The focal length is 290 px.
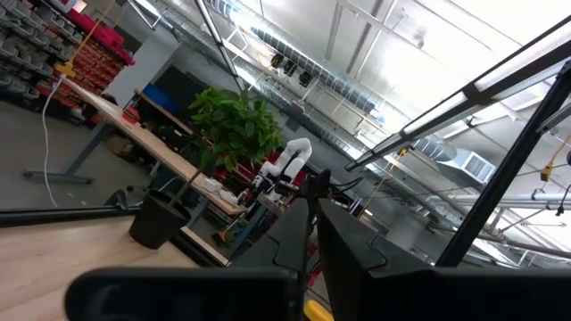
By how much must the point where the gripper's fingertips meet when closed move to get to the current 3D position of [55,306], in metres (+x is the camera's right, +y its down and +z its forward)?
(-0.295, 0.157, 0.242)

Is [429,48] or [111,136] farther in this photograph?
[111,136]

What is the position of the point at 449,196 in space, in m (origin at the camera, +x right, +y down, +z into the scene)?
(2.439, 0.504, 4.331)

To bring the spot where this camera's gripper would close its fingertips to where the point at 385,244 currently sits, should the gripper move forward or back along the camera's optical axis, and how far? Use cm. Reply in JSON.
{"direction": "back", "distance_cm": 4.0}

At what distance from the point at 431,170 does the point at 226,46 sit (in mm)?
3833

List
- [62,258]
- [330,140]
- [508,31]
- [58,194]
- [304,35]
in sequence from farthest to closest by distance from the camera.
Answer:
[330,140] > [304,35] > [58,194] > [508,31] > [62,258]

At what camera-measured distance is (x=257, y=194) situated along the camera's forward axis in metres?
2.466

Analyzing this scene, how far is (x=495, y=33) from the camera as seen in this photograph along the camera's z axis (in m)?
2.127

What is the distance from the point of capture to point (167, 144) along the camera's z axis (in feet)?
8.788

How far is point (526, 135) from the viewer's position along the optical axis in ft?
2.382

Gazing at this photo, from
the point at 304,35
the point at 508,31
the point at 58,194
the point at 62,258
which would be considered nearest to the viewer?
the point at 62,258

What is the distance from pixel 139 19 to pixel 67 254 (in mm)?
5540

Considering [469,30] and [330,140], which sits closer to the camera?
[469,30]

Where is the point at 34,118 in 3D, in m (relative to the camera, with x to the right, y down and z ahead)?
(-2.866, -0.511, 3.234)

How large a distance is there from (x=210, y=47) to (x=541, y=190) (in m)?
4.823

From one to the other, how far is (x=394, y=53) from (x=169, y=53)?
3701mm

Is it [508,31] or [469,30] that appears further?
[469,30]

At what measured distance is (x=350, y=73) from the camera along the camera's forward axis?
12.740 ft

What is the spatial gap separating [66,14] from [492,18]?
161.39 inches

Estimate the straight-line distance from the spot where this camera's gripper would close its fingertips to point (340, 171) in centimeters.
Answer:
469.9

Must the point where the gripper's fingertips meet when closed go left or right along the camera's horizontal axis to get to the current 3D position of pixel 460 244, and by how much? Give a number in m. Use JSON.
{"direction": "right", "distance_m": 0.399}

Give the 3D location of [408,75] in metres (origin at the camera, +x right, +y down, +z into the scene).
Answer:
(1.342, -0.979, 3.199)

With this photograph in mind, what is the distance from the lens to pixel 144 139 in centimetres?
216.8

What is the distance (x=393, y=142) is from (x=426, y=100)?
0.610m

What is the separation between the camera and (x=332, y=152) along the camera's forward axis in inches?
188.71

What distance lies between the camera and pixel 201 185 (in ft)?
6.625

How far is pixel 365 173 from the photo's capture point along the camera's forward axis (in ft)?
15.356
